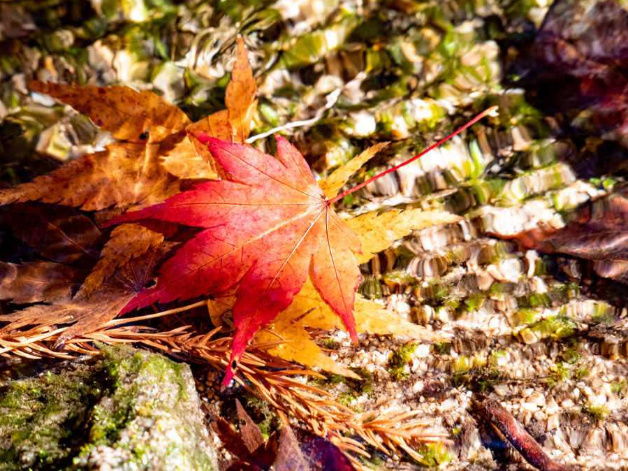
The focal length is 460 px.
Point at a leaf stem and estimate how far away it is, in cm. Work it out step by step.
Location: (415, 157)
Edges: (329, 203), (496, 107)
Size in pixels = sqrt((496 - 329)^2 + (203 - 107)^2) = 193 px
Actual size ≈ 4.5 cm
Depth = focal length * actual size / size in pixels = 460 * 4.5 / 193 = 10.7 cm
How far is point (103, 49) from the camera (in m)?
0.097
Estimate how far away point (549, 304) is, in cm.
11.8
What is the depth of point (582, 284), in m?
0.118
